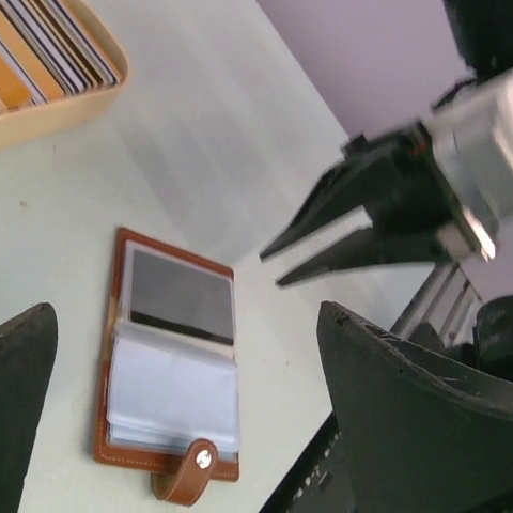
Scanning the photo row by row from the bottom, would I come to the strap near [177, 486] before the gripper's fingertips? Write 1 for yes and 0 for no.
1
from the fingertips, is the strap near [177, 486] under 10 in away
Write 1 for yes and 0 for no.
1
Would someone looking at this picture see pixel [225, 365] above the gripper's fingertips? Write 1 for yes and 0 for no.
0
